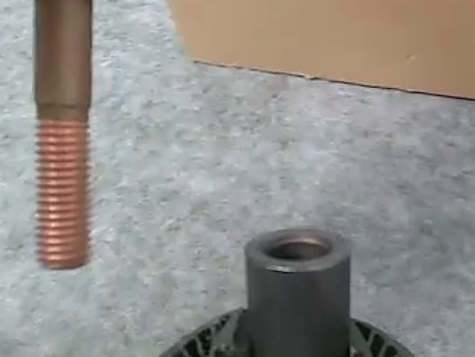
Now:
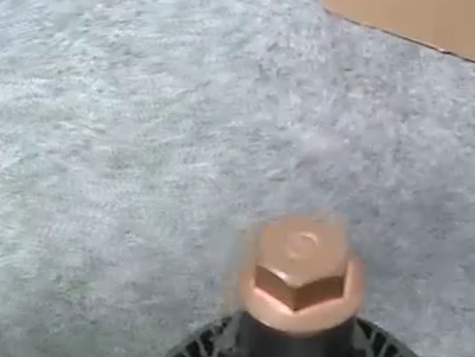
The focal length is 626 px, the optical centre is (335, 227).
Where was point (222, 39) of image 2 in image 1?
[97, 106]
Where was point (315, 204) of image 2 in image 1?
[215, 244]
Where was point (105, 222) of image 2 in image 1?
[11, 304]
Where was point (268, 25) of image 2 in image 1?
[139, 85]
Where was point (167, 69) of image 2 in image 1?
hidden
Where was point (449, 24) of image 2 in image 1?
[310, 52]
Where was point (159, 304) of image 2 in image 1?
out of view
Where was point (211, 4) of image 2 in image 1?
hidden
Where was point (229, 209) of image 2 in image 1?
[132, 267]
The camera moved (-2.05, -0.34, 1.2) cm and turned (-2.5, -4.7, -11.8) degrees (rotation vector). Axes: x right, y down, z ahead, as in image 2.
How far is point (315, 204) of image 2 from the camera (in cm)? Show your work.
Same point in image 1: (215, 244)
Lens distortion: small
Without the rotation = (215, 244) rotated by (2.5, 4.7, 11.8) degrees = (269, 197)
Disparity in x = 269 - 315 = -46 px
Pixels from centre = 269 - 335 = -66 px
Depth = (focal length × move right - pixels from centre × move ahead) / disparity = (626 × (-2.05) - (-66) × 1.2) / (-46) = (-1283.3 - (-79.2)) / (-46) = -1204.1 / (-46) = 26.2 cm
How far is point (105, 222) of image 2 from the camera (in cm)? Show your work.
Same point in image 1: (11, 304)
Lens distortion: small
Without the rotation = (11, 304) rotated by (2.5, 4.7, 11.8) degrees = (68, 214)
Disparity in x = 68 - 105 = -37 px
Pixels from centre = 68 - 335 = -267 px
Depth = (focal length × move right - pixels from centre × move ahead) / disparity = (626 × (-2.05) - (-267) × 1.2) / (-37) = (-1283.3 - (-320.4)) / (-37) = -962.9 / (-37) = 26.0 cm
